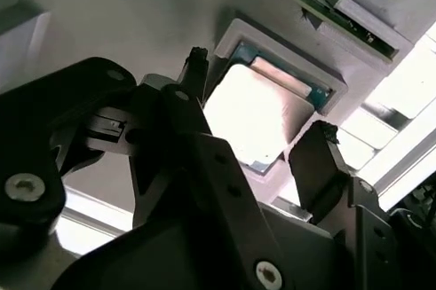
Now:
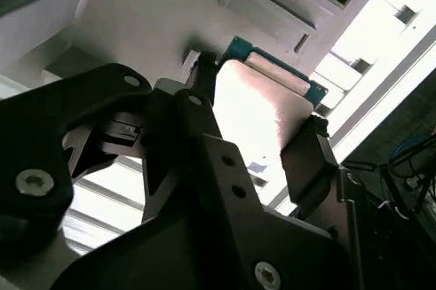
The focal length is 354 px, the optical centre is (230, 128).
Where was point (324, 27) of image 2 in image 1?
[354, 77]
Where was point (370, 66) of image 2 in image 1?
[409, 120]
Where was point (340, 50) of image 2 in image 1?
[372, 102]
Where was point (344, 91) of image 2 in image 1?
[374, 149]
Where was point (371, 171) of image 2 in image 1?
hidden
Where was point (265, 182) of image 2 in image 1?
hidden
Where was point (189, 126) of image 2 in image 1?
on the gripper
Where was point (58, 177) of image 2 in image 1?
on the gripper
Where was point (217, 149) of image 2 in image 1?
on the gripper
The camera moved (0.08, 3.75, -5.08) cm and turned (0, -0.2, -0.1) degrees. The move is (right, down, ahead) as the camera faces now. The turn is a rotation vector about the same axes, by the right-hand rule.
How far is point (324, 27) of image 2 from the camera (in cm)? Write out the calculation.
Match in image 1: (354, 77)
Lens distortion: small
Corrected for the turn = (354, 77) rotated by (0, 0.2, 0.1) degrees = (355, 77)
Parallax in y = 77 - 27 = 50 px
Pixels from centre = 77 - 128 = -51 px
Depth = (focal length * move down - pixels from centre * move ahead) / parallax = (354 * 3.75 - (-51) * (-5.08)) / 50 = (1327.5 - 259.08) / 50 = 1068.42 / 50 = 21.4 cm
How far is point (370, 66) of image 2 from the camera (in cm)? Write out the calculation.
Match in image 1: (409, 120)
Lens distortion: small
Corrected for the turn = (409, 120) rotated by (0, 0.2, 0.1) degrees = (411, 120)
Parallax in y = 120 - 66 = 54 px
Pixels from centre = 120 - 128 = -8 px
Depth = (focal length * move down - pixels from centre * move ahead) / parallax = (354 * 3.75 - (-8) * (-5.08)) / 54 = (1327.5 - 40.64) / 54 = 1286.86 / 54 = 23.8 cm
